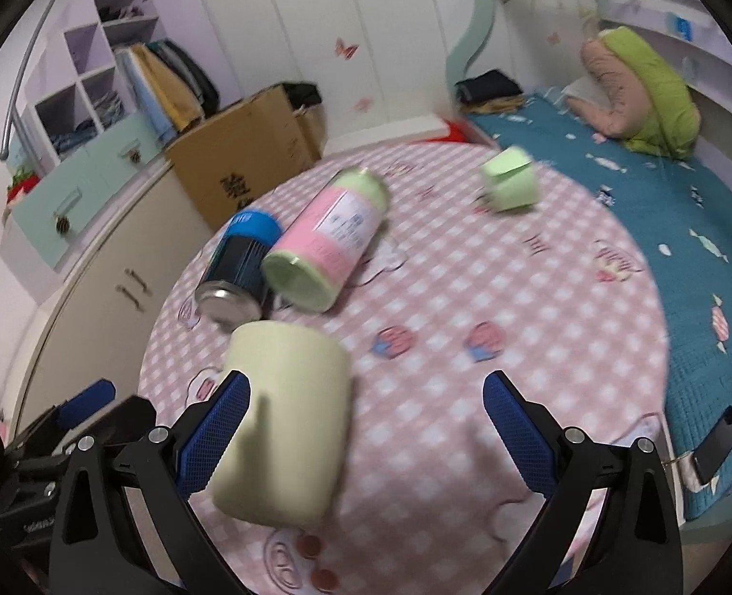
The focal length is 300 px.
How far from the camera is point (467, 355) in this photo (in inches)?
7.57

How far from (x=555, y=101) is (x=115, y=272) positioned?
2.130 meters

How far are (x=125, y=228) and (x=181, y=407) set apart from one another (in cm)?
82.6

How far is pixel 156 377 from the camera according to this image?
260 mm

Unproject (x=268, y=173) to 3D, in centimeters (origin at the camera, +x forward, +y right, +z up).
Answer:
(97.8, -36.1, 45.6)

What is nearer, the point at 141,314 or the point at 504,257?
the point at 504,257

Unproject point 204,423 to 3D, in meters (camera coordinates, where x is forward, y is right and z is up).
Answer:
(0.077, -0.051, -0.040)

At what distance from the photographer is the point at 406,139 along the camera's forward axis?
1272 mm

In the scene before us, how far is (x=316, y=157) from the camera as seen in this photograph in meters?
1.338

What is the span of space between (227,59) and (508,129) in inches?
58.77

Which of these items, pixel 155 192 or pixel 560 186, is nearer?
pixel 560 186

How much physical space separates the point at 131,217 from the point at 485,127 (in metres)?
1.444

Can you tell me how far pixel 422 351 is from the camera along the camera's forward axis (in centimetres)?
20.6

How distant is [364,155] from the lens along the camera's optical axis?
17.78 inches

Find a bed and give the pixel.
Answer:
(677, 249)

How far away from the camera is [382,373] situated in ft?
0.669

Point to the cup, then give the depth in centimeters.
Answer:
(282, 427), 12.8 centimeters

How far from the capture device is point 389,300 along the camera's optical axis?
24.4 cm

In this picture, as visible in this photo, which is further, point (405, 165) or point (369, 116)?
point (369, 116)
